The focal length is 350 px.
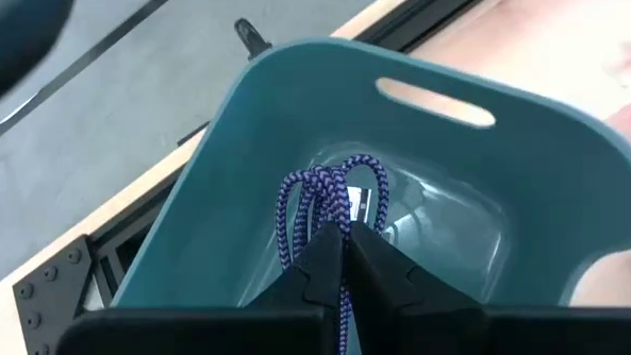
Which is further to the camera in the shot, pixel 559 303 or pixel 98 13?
pixel 98 13

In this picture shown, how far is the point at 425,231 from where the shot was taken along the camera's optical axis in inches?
7.06

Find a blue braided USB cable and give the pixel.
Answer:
[327, 202]

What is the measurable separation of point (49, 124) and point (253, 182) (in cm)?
189.3

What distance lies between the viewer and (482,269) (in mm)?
169

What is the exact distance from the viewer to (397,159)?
0.186 metres

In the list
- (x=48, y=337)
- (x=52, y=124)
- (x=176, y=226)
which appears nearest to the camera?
(x=176, y=226)

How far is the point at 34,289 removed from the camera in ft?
0.709

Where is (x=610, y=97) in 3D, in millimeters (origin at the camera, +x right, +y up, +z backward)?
(150, 41, -176)

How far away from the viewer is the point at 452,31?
0.679 feet

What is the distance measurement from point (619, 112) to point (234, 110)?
0.189 m

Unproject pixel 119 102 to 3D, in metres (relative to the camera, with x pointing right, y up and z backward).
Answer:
(-0.859, 0.329, -1.497)

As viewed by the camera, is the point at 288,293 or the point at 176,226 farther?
the point at 176,226

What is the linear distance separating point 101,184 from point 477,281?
1.572m

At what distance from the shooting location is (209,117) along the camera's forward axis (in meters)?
1.333

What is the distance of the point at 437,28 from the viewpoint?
207mm

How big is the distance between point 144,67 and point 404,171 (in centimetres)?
161.9

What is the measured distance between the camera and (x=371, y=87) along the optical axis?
14.3 cm
